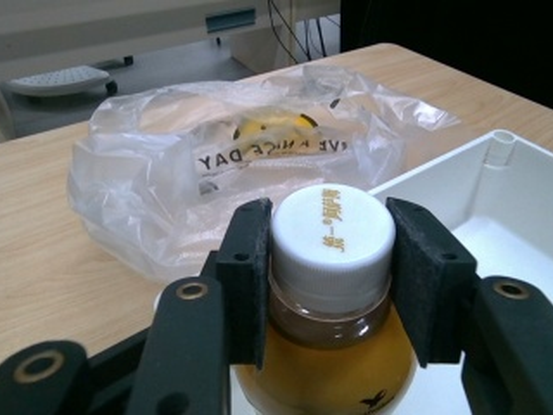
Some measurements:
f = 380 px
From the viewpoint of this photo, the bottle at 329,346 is 9.0 cm away.
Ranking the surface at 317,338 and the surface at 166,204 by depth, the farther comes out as the surface at 166,204.
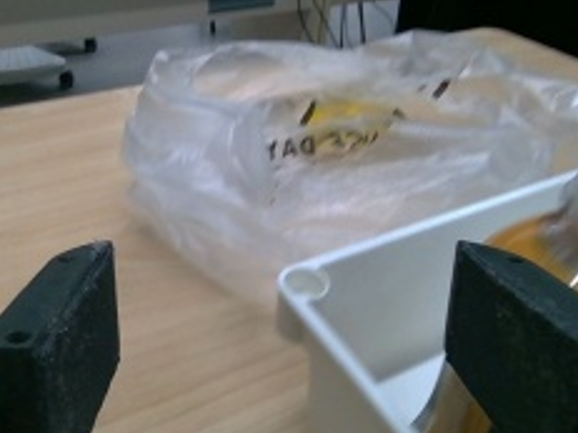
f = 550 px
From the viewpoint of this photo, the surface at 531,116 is 39.4 cm away.
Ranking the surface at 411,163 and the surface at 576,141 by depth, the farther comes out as the surface at 576,141.
